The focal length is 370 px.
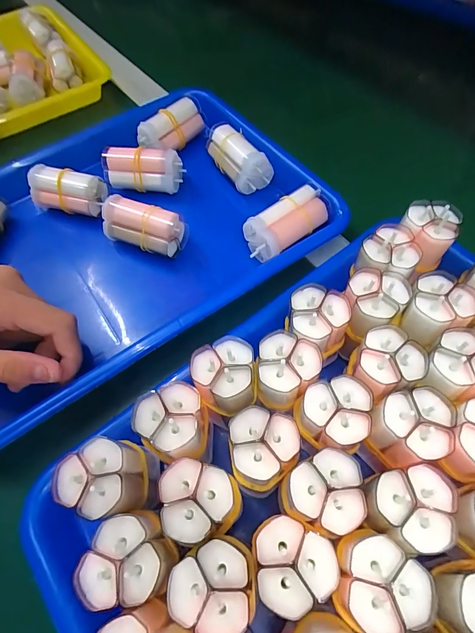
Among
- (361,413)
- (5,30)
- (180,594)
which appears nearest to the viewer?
(180,594)

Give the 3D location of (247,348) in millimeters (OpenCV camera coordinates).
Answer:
(6, 17, 201)

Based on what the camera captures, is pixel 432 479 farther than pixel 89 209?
No

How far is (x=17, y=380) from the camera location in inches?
8.92

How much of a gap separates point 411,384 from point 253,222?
0.526 ft

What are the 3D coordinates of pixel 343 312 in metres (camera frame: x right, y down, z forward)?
(0.060, -0.002, 0.211)

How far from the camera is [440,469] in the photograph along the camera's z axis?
0.548ft

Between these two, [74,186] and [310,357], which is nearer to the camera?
[310,357]

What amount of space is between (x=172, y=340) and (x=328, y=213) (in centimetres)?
15.9

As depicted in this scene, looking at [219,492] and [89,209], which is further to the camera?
[89,209]

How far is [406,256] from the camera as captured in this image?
224 mm

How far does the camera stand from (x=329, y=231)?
0.938ft

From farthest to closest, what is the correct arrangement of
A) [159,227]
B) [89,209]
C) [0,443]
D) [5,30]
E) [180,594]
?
[5,30] > [89,209] > [159,227] > [0,443] > [180,594]

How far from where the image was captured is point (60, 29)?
507 millimetres

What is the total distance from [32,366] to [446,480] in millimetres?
231

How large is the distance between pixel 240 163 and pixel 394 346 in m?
0.212

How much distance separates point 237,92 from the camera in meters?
0.861

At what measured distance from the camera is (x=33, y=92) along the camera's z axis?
444 millimetres

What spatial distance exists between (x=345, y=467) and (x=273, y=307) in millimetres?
111

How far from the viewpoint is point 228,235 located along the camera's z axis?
1.054 feet

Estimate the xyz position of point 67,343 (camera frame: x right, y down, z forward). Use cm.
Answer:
(-11.1, 1.7, 24.1)

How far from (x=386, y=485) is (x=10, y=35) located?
688 mm

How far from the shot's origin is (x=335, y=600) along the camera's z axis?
159mm
